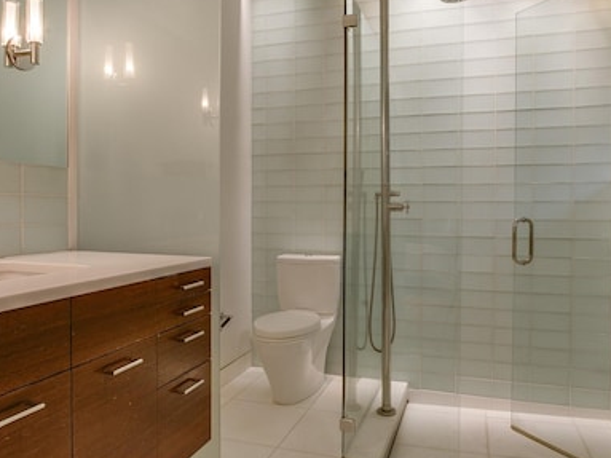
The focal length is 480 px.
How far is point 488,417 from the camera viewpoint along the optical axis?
2.67 metres

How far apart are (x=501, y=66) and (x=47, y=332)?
2.65 meters

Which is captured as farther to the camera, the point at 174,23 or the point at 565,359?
the point at 565,359

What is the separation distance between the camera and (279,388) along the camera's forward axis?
2.75m

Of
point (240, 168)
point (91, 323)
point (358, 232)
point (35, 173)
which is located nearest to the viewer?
point (91, 323)

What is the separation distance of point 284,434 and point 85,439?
4.69 ft

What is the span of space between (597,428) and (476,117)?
169 centimetres

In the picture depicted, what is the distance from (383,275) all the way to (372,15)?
1300mm

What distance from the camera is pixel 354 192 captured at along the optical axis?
235cm

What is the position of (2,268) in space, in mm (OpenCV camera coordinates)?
(-967, 124, 1520)

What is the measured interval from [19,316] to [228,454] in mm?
1534

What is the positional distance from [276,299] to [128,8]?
2034 mm

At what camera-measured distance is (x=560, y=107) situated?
8.01 ft

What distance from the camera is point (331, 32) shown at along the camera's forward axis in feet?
10.2

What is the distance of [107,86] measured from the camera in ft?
6.13

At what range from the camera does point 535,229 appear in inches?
99.7

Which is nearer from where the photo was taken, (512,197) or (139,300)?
(139,300)

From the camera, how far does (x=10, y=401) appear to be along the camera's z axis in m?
1.00

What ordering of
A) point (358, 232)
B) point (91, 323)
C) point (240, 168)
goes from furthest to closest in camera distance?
point (240, 168) > point (358, 232) > point (91, 323)

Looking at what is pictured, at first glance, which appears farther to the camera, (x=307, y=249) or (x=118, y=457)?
(x=307, y=249)

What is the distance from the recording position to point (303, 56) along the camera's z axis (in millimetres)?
3174

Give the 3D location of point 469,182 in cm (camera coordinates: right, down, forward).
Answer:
(94, -27, 276)

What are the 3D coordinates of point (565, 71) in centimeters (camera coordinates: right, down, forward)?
(131, -80, 241)
